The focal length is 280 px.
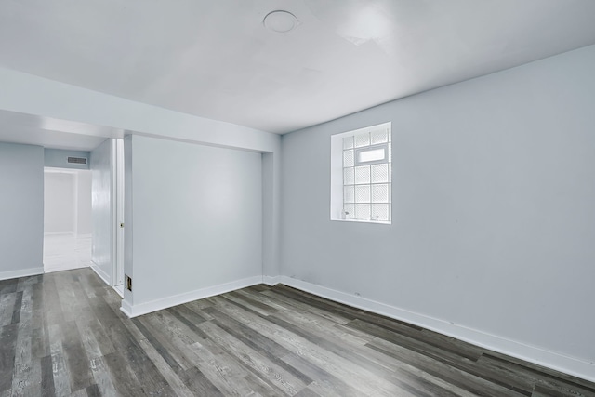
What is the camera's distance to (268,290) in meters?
4.21

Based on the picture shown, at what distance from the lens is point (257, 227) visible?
4605 millimetres

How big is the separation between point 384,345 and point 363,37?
2.56 meters

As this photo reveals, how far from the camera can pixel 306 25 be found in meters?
1.77

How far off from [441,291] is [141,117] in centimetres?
372

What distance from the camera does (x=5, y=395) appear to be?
191 cm

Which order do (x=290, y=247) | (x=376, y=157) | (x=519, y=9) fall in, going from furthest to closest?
(x=290, y=247)
(x=376, y=157)
(x=519, y=9)

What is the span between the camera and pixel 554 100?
2.20 metres

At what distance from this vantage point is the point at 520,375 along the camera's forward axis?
2.09m

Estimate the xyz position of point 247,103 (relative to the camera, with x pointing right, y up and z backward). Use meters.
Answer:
(-0.57, 1.08, -3.16)

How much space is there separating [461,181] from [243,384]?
2567 mm

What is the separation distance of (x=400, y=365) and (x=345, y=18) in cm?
256

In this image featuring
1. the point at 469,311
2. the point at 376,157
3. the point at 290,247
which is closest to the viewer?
the point at 469,311

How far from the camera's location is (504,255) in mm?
2428

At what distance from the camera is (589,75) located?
2.05 m

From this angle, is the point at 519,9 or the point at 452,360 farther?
the point at 452,360

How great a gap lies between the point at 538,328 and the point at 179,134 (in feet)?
13.4

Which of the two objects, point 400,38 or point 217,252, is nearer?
point 400,38

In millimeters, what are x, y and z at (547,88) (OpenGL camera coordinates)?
(2002, 880, -2230)

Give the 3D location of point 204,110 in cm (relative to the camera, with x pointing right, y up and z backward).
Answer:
(-113, 108, -339)

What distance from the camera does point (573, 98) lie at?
212 cm

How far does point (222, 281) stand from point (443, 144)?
3417 millimetres
